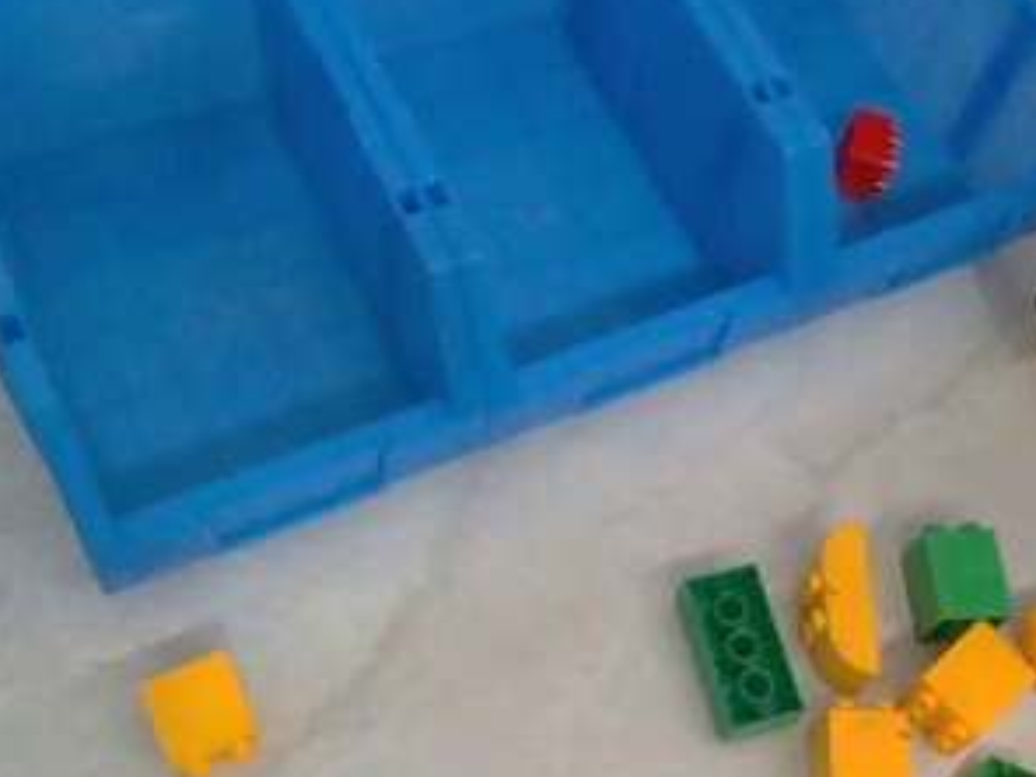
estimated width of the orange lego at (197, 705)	3 cm
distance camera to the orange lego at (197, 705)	49 cm
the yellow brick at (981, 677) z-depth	54 cm
